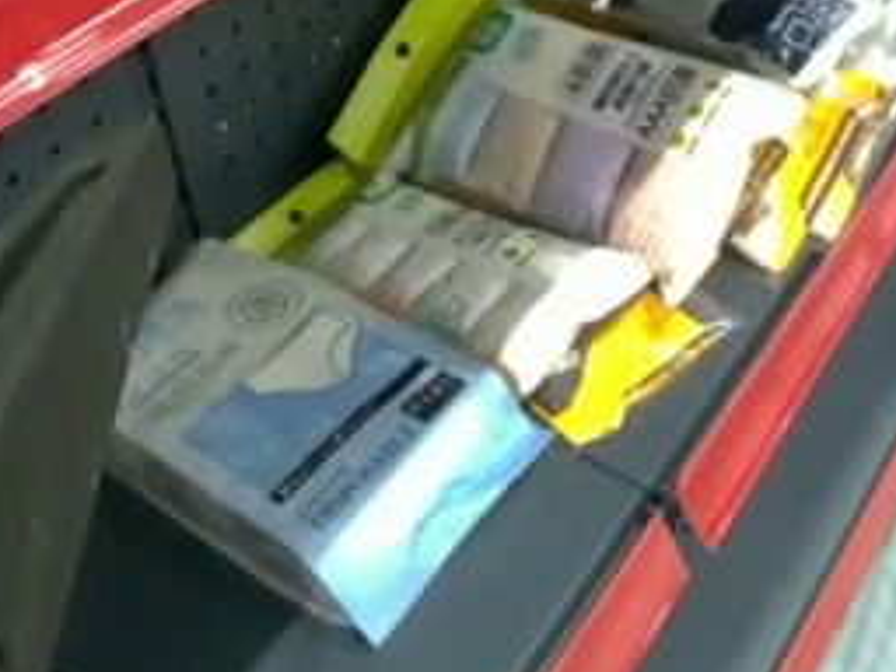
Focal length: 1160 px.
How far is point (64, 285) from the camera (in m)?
0.099
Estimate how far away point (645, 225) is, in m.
0.576
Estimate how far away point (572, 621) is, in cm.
48.4
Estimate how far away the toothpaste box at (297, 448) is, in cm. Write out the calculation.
Physical size: about 12.4 cm
Edge pixels: (228, 552), (386, 316)
Size in the image = sqrt((386 - 228)^2 + (552 - 316)^2) = 284 px
Distance = focal length * physical size / size in the image = 1160 * 12.4 / 284 = 50.6 cm
